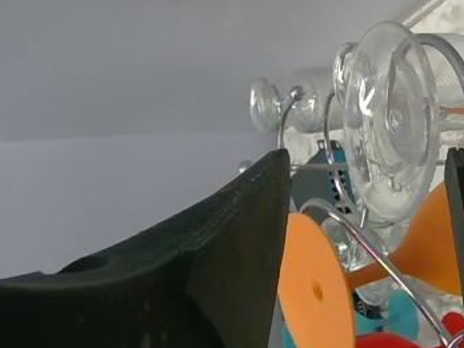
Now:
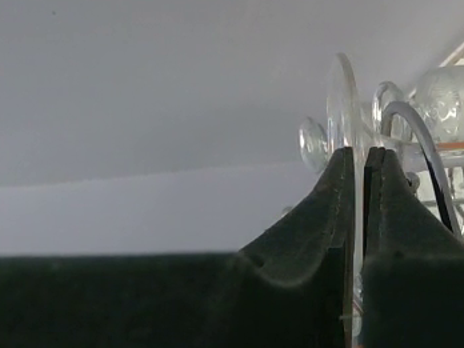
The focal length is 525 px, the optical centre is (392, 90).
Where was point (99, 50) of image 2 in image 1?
out of view
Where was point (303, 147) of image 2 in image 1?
[253, 107]
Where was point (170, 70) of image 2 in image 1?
[105, 25]
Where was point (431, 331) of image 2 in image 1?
on the gripper
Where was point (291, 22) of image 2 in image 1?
out of view
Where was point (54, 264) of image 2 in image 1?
on the gripper
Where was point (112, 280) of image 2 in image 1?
on the gripper
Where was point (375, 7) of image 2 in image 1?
out of view
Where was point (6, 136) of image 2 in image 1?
out of view
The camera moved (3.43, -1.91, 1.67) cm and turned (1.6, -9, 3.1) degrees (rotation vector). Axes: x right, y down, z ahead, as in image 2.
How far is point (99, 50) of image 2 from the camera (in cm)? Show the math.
Match in image 1: out of view, so can't triangulate
Estimated depth ≈ 59.6 cm
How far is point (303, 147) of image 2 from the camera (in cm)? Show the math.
Match in image 1: (253, 107)
Lens distortion: small
With the camera's turn undone = (253, 107) rotated by (-1.6, 9, -3.1) degrees = (340, 126)
Shift in x = 340 − 303 = 37 px
Pixels from centre = 340 − 392 = -52 px
Depth = (focal length × move right − pixels from centre × move ahead) ÷ shift = (525 × 3.43 − (-52) × 1.67) ÷ 37 = (1800.75 − (-86.84)) ÷ 37 = 1887.59 ÷ 37 = 51.0 cm
